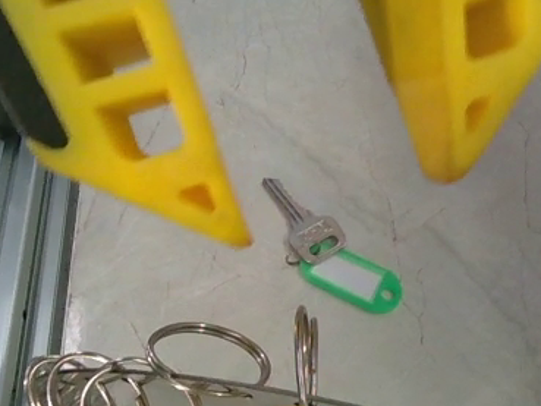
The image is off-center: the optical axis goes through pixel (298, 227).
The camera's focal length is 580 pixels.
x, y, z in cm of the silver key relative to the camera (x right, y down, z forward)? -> (0.8, 0.4, 27.0)
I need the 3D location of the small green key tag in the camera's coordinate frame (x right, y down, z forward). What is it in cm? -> (2.1, 2.2, 26.2)
